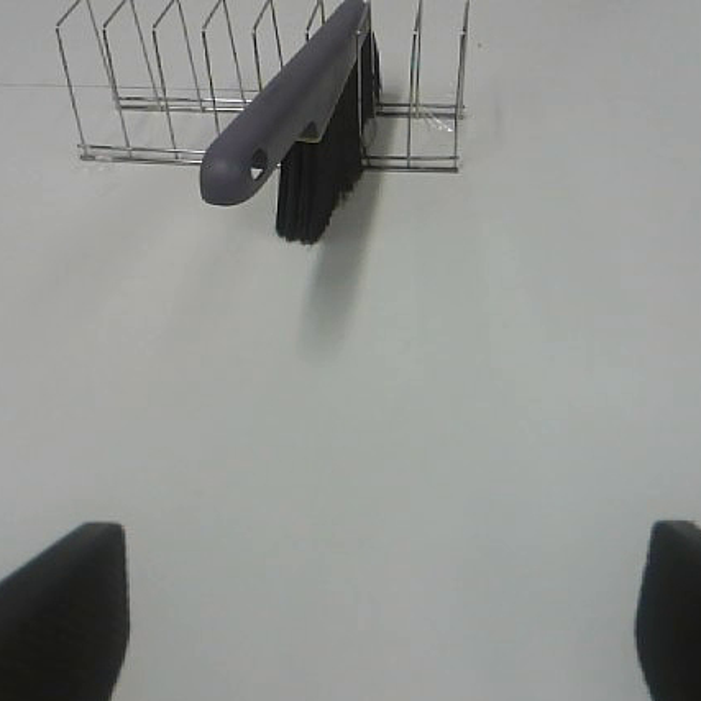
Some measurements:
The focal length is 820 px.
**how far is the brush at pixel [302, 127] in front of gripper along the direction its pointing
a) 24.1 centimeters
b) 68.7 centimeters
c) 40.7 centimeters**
c) 40.7 centimeters

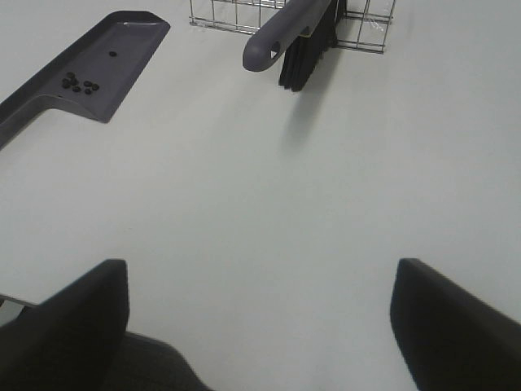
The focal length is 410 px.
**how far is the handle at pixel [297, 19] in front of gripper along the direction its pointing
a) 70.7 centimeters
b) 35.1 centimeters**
b) 35.1 centimeters

